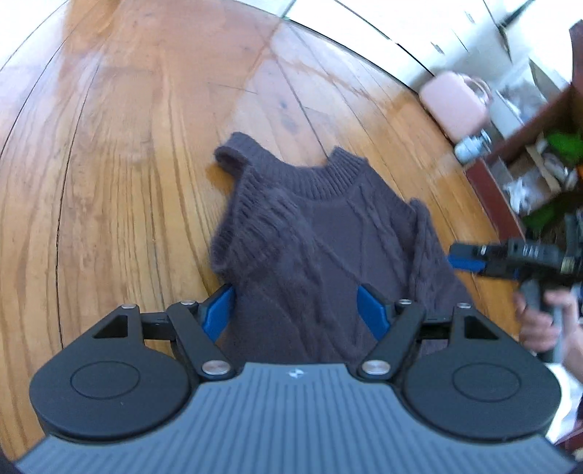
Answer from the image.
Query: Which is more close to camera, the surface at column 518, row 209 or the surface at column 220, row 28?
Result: the surface at column 220, row 28
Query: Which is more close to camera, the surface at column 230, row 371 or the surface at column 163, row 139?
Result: the surface at column 230, row 371
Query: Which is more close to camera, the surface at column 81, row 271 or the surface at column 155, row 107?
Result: the surface at column 81, row 271
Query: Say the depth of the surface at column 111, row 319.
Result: approx. 82 mm
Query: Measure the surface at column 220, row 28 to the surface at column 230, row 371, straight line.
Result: approx. 602 mm
